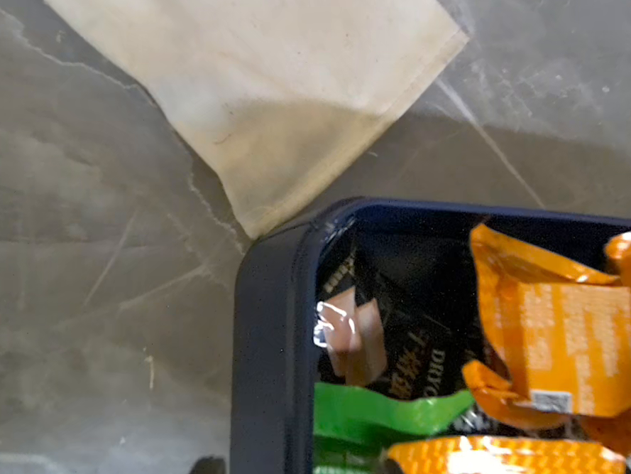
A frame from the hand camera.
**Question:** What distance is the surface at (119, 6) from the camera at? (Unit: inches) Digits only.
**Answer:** 5.7

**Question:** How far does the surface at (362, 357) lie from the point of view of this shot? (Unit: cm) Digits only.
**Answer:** 15.2

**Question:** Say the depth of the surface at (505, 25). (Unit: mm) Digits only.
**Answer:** 229

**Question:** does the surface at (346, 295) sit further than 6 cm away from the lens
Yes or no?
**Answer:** yes

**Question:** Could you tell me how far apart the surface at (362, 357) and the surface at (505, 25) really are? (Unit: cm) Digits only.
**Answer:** 16.9

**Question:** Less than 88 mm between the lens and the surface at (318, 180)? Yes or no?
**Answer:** no

